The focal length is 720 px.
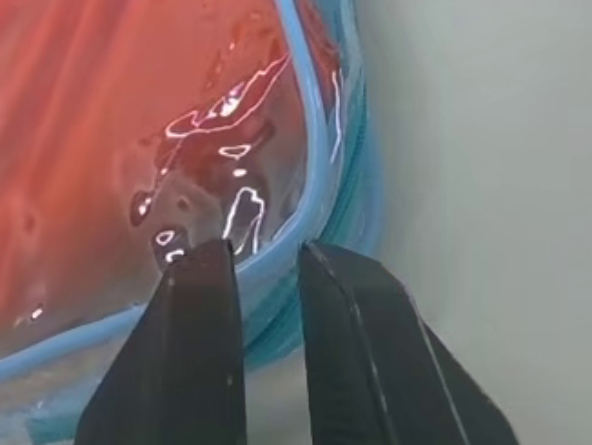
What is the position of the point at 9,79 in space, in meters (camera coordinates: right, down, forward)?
(-0.063, -0.031, 0.151)

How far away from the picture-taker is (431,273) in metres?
0.140

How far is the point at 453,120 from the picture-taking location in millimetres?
150

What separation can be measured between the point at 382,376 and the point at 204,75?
7.6cm

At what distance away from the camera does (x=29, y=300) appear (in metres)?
0.133

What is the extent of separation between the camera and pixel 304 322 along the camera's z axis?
0.091m

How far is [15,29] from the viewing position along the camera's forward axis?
15.7 centimetres

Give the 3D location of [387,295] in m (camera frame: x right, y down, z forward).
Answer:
(0.010, 0.008, 0.078)

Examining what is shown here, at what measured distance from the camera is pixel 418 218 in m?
0.145

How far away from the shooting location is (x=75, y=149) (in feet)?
0.437

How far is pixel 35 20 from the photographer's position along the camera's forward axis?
0.502ft

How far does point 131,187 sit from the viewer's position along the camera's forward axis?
0.418ft

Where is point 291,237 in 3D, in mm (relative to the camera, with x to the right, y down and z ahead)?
(-1, 2, 109)
